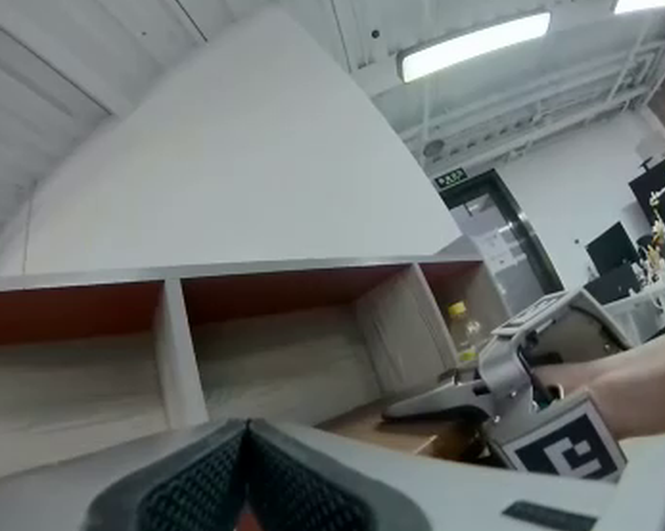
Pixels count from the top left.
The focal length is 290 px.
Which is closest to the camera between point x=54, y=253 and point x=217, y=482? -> Point x=217, y=482
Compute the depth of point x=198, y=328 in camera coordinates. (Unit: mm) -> 307 mm
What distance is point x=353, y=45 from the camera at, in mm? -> 1682 mm
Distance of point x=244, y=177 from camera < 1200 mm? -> Yes
